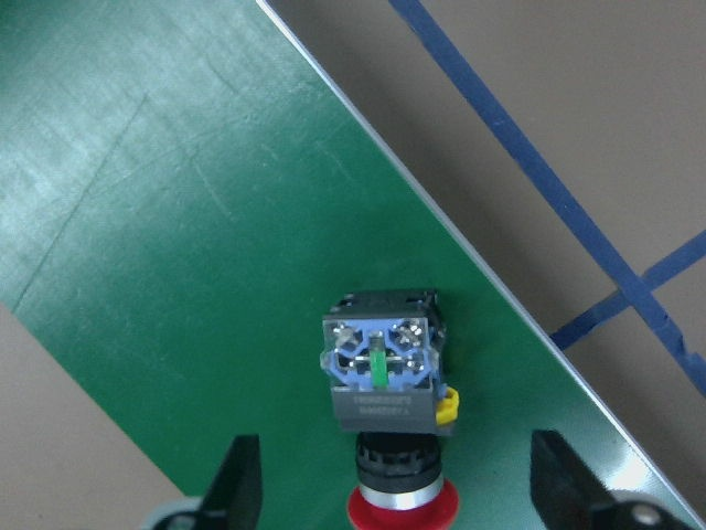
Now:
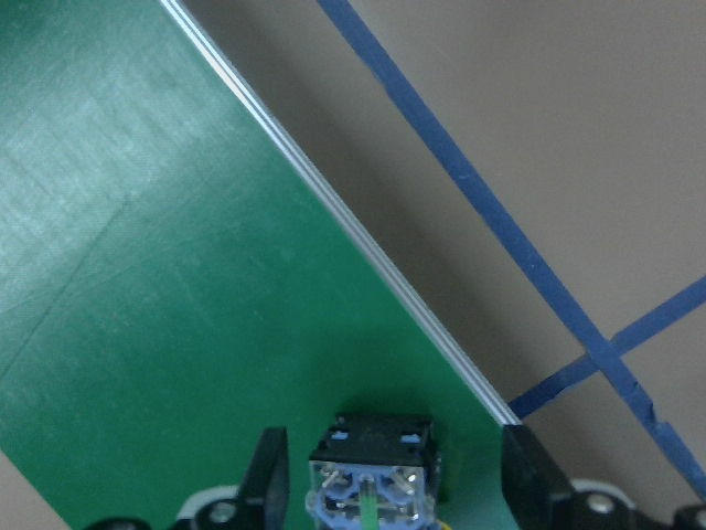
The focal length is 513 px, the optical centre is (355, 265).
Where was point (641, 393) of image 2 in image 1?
[671, 326]
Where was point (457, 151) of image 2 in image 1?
[491, 98]
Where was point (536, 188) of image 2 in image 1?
[569, 131]
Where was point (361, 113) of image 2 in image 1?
[398, 64]
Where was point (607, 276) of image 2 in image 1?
[638, 214]
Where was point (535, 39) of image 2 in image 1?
out of view
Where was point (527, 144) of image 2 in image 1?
[559, 88]
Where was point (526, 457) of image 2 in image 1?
on the gripper
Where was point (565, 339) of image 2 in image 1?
[597, 276]
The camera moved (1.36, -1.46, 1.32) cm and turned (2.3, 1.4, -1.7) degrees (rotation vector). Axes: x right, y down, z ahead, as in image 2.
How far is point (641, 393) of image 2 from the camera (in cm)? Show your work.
Match in image 1: (671, 326)
Lens distortion: small
Without the rotation = (671, 326) rotated by (-2.3, -1.4, 1.7) degrees = (654, 355)
Shift in y = 355 - 393 = -38 px
Pixels from centre = 355 - 265 = 90 px
Depth = (focal length × move down - pixels from centre × move ahead) / shift = (513 × (-1.46) - 90 × 1.32) / (-38) = (-748.98 - 118.8) / (-38) = -867.78 / (-38) = 22.8 cm
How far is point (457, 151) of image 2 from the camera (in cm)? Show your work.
Match in image 1: (491, 98)
Lens distortion: small
Without the rotation = (491, 98) rotated by (-2.3, -1.4, 1.7) degrees = (481, 125)
Shift in y = 125 - 151 = -26 px
Pixels from centre = 125 - 265 = -140 px
Depth = (focal length × move down - pixels from centre × move ahead) / shift = (513 × (-1.46) - (-140) × 1.32) / (-26) = (-748.98 - (-184.8)) / (-26) = -564.18 / (-26) = 21.7 cm
